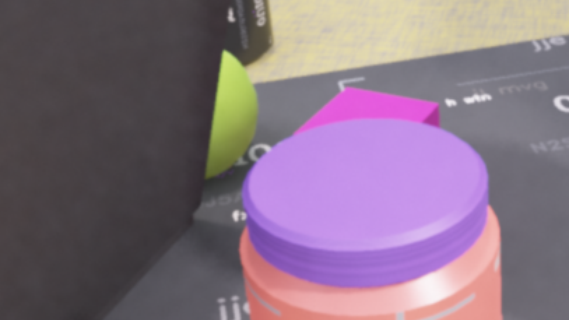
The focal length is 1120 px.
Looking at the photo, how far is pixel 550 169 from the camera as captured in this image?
1.753 feet

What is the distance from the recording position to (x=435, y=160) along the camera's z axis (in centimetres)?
30.7

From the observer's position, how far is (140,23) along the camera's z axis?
15.38 inches

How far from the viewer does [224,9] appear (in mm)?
455

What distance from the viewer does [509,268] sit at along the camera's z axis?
18.52 inches

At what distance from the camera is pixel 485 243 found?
11.84 inches
